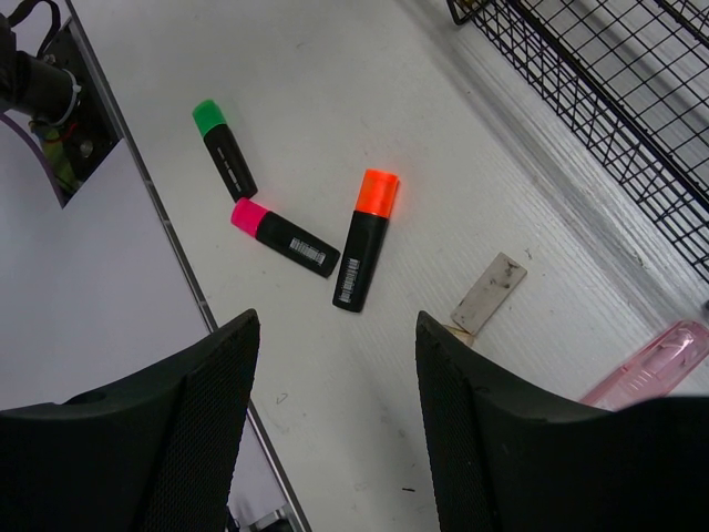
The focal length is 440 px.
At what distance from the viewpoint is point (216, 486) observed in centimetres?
10.4

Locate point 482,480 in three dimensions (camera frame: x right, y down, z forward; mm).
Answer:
(21, 34, 71)

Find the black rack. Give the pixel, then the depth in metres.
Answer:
[622, 99], 0.263 metres

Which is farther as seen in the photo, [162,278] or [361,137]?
[162,278]

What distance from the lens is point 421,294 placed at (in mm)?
310

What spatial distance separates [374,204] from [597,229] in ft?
0.479

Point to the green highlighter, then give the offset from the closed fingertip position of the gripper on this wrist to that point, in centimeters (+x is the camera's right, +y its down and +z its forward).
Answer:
(225, 150), offset (-10.9, -12.6, 23.6)

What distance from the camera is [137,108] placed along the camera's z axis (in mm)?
465

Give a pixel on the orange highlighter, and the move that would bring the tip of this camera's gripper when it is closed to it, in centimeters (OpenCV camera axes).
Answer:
(365, 238), offset (1.4, -4.1, 16.8)

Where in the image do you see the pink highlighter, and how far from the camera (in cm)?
(283, 236), 35.0 cm

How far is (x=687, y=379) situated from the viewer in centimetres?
23.8

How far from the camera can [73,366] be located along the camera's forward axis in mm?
475

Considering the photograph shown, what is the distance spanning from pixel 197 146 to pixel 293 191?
0.126 m

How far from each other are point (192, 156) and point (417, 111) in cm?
22.8

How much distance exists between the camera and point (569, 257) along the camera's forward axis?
0.271 m

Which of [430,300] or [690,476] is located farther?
[430,300]

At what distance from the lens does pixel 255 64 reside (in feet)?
1.305

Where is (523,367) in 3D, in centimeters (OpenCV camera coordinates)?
(10.8, 6.1, 27.6)

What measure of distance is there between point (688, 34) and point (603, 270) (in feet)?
0.475

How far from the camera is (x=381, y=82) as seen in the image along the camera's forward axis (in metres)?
0.339
